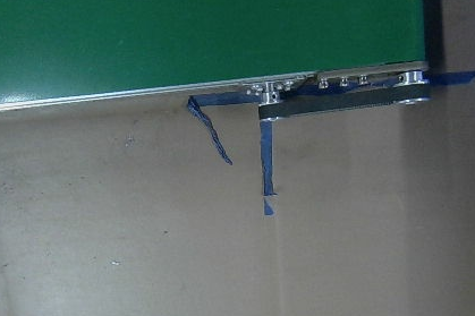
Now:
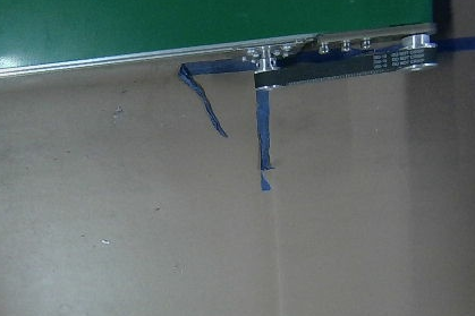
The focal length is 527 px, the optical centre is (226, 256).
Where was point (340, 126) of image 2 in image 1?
[340, 154]
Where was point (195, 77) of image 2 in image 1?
[202, 108]
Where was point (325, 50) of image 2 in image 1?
[325, 85]
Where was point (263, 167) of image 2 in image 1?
[266, 192]
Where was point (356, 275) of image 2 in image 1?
[355, 296]
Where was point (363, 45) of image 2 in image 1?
[360, 81]
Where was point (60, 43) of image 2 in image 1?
[78, 79]
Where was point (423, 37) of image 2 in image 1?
[416, 74]
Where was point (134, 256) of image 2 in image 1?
[143, 277]
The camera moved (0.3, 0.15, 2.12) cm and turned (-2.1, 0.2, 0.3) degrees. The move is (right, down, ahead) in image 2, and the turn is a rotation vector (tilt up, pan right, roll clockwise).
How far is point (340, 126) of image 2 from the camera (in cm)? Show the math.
In image 1: (340, 154)
Lens distortion: small
Corrected for the turn = (340, 154) rotated by (2.1, -0.2, -0.3) degrees = (338, 133)
Disparity in y = 133 − 126 = 7 px, too small to triangulate
Estimated depth ≈ 43.1 cm
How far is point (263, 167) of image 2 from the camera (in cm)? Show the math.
In image 1: (266, 192)
Lens distortion: small
Corrected for the turn = (266, 192) rotated by (2.1, -0.2, -0.3) degrees = (264, 172)
Disparity in y = 172 − 167 = 5 px, too small to triangulate
Estimated depth ≈ 43.8 cm
